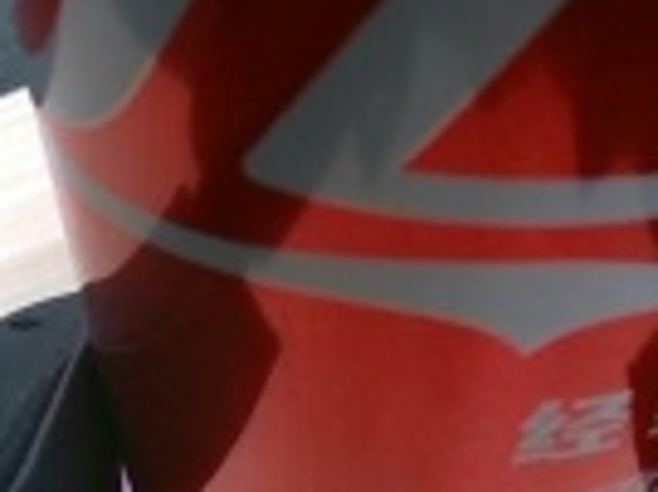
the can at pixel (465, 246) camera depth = 2.2 inches.
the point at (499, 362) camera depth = 2.4 inches.
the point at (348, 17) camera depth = 1.9 inches.
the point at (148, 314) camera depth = 2.7 inches.
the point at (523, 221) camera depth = 2.1 inches.
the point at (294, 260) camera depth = 2.3 inches.
